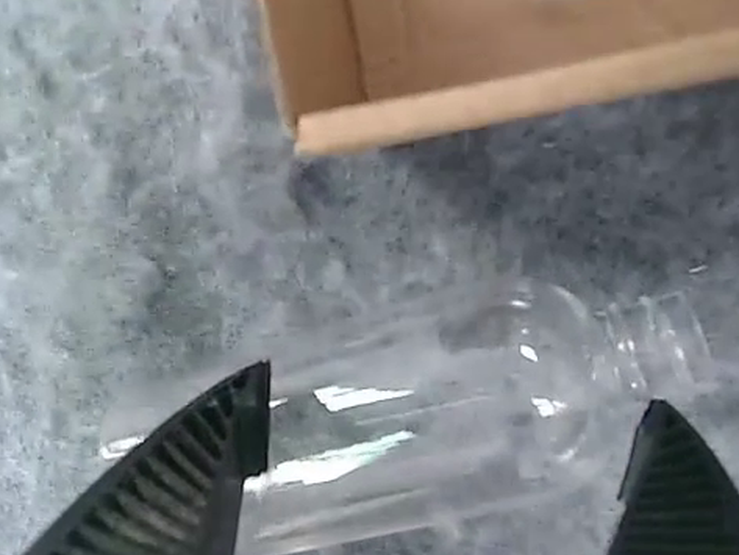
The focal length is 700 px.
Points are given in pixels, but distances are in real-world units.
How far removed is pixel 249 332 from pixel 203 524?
0.070m

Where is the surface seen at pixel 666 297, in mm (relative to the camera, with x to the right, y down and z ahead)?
(59, 4, 142)

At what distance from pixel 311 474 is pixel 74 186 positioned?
0.286 ft

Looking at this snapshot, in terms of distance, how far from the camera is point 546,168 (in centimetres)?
14.2

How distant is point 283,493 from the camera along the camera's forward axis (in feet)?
0.546

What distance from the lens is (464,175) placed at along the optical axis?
0.477 ft

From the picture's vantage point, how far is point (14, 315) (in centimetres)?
17.3

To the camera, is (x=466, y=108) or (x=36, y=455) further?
(x=36, y=455)

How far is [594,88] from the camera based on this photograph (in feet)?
0.270

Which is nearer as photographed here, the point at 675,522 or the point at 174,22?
the point at 675,522

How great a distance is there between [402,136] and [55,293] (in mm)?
116

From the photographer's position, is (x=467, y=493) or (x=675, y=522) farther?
(x=467, y=493)

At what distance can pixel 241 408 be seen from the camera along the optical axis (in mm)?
119

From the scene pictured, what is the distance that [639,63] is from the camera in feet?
0.266

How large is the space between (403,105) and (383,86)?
6.0cm

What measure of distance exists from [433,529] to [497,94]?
109 mm

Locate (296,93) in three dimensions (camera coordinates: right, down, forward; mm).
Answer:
(-11, -27, 101)

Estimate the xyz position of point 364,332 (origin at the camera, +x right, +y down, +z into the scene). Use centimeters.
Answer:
(-0.1, 1.2, 15.5)

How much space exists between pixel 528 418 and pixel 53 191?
12.1 cm

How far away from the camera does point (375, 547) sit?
0.537ft

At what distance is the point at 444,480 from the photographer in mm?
157
